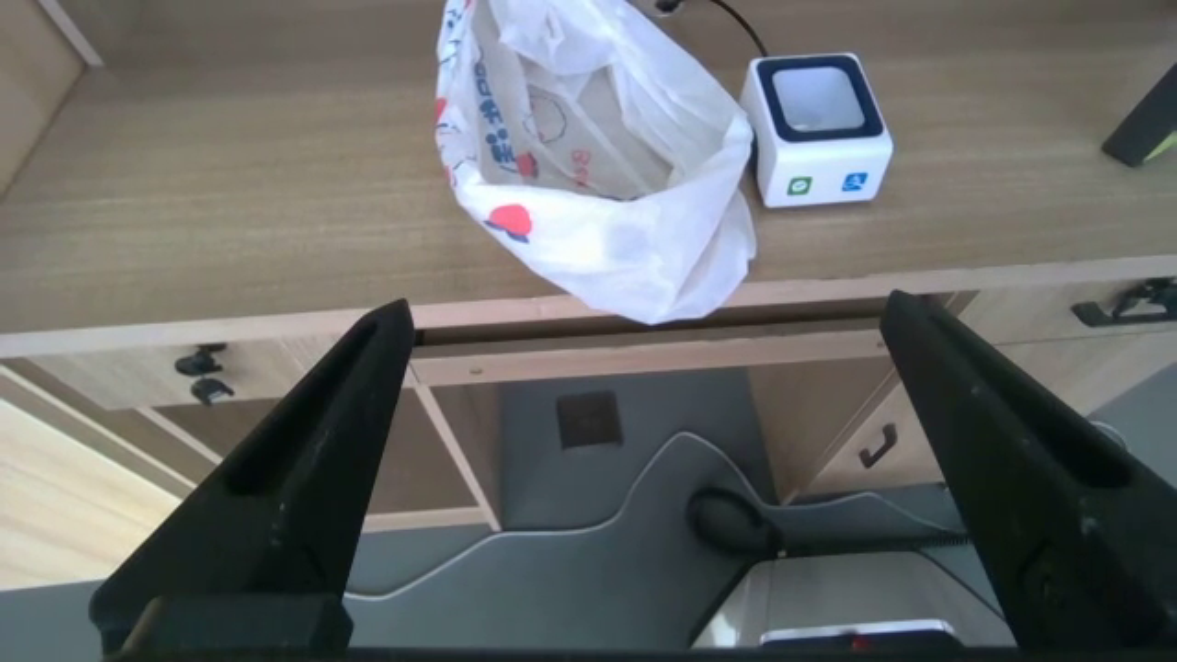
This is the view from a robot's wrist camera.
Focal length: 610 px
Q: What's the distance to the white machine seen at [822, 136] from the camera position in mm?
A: 462 mm
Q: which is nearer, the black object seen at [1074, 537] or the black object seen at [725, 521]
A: the black object seen at [1074, 537]
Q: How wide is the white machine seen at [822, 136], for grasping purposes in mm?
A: 96 mm
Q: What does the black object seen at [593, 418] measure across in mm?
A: 115 mm
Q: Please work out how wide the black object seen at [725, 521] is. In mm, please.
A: 97 mm
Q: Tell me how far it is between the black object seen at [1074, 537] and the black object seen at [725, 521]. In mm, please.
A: 1039 mm
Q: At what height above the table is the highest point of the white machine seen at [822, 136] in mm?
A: 68 mm
